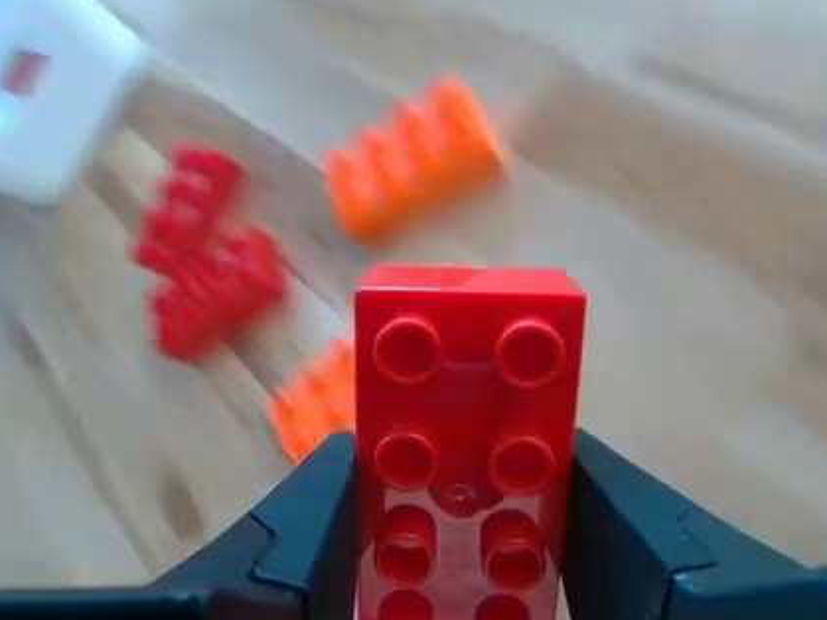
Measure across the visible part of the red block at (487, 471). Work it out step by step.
Real span ~ 2.9 cm
Endpoints: (358, 466), (567, 475)
Span in the image = sqrt((567 - 358)**2 + (475 - 466)**2) = 209 px
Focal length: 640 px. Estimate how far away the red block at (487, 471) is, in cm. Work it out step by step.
Distance from the camera = focal length * real span / span in the image = 640 * 2.9 / 209 = 8.9 cm
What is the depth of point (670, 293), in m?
0.189
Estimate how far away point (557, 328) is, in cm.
8.4
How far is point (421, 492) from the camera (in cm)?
9.1
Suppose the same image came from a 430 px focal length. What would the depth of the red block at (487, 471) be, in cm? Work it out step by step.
Distance from the camera = focal length * real span / span in the image = 430 * 2.9 / 209 = 6.0 cm
